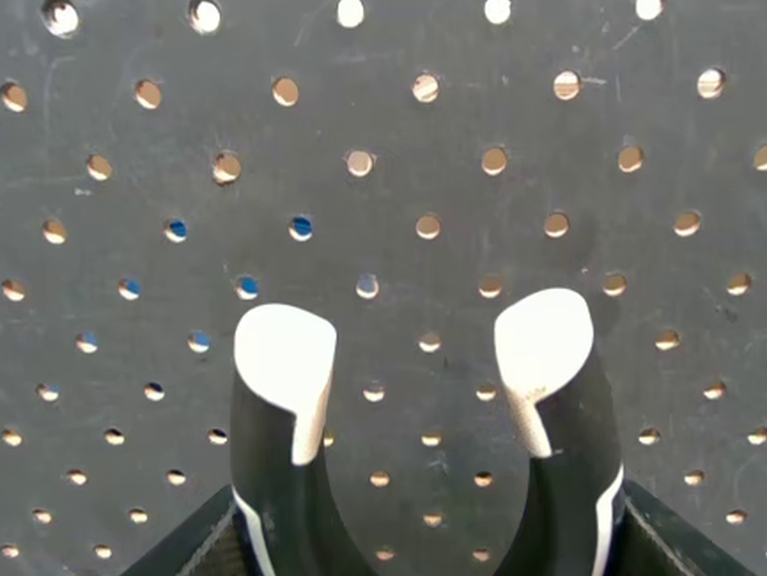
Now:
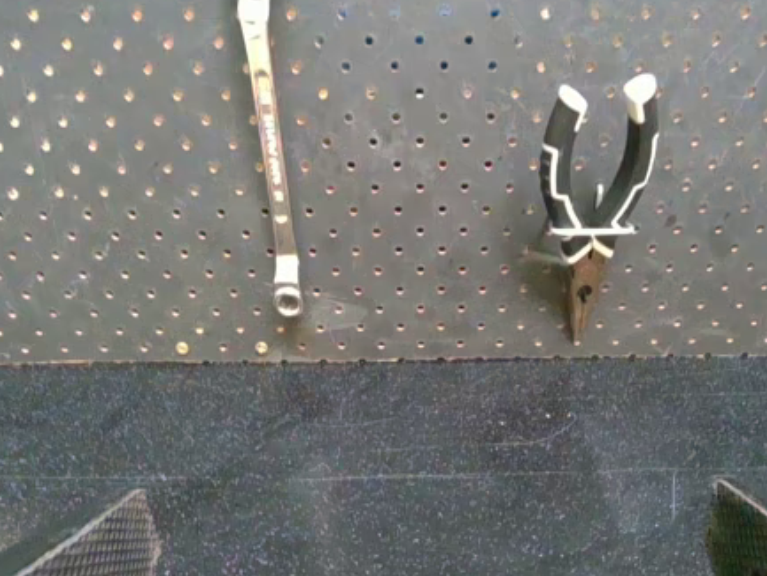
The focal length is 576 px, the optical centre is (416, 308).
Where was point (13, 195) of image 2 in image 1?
out of view
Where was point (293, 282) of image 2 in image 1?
out of view
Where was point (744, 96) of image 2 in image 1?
out of view
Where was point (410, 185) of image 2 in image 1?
out of view
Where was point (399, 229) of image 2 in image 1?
out of view
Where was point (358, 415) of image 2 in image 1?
out of view
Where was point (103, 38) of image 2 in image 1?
out of view
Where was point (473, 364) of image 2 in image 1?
out of view
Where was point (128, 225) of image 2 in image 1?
out of view
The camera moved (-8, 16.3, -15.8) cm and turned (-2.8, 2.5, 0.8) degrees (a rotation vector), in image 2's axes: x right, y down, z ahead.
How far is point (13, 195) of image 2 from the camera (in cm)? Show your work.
Same point in image 1: out of view, so can't triangulate
Depth by eye ≈ 32.8 cm
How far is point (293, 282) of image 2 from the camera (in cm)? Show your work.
Same point in image 1: out of view, so can't triangulate
Depth by eye ≈ 34.9 cm
